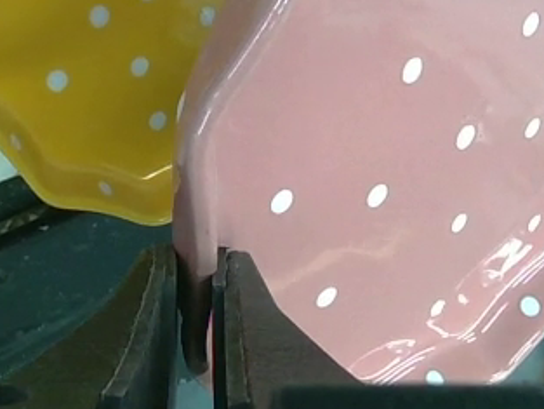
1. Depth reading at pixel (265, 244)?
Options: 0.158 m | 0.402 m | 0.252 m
0.158 m
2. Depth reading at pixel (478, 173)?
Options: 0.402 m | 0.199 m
0.199 m
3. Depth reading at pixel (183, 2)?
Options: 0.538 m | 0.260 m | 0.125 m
0.260 m
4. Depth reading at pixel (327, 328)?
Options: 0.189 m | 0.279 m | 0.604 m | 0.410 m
0.189 m
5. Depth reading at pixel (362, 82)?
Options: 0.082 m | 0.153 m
0.153 m
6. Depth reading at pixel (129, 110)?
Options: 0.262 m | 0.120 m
0.262 m
